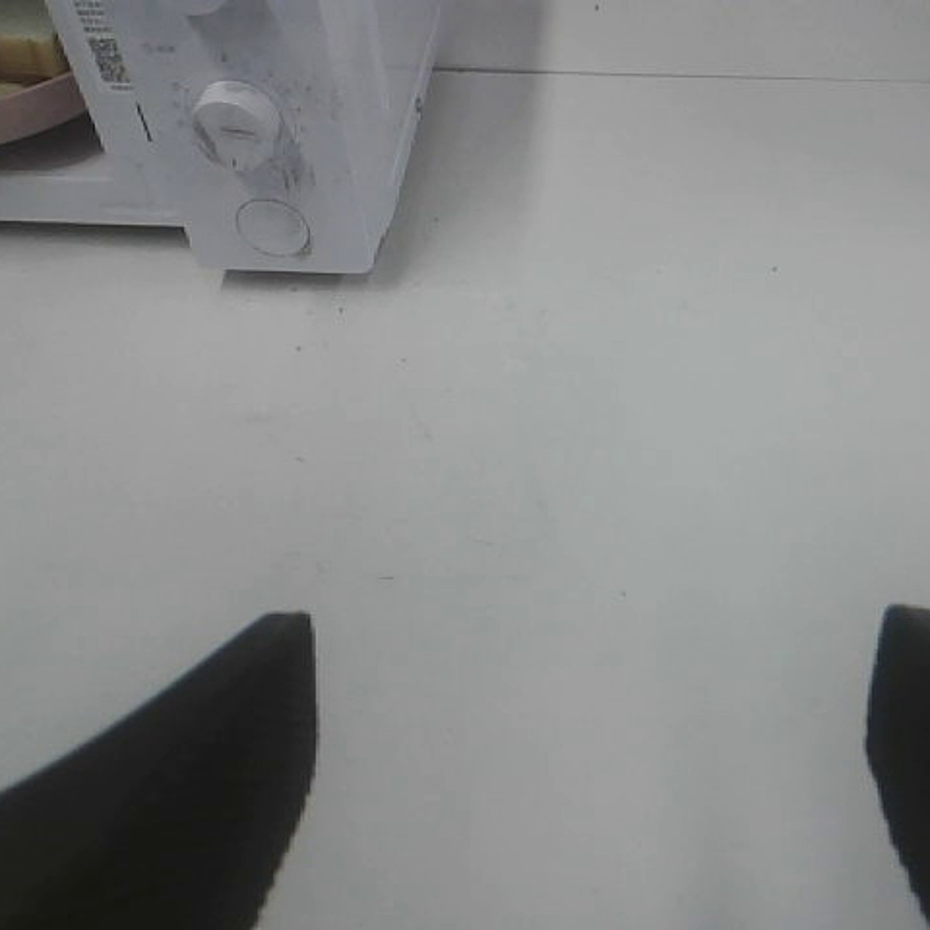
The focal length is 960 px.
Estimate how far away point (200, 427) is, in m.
0.465
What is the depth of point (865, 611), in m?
0.398
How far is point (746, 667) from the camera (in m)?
0.380
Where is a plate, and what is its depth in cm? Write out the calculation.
Pixel: (14, 109)
Edge pixels: (19, 90), (32, 137)
Apparent size = sqrt((32 - 19)^2 + (137 - 90)^2) = 49 px
Actual size ≈ 2.4 cm
Distance = focal length * actual size / apparent size = 960 * 2.4 / 49 = 47.0 cm
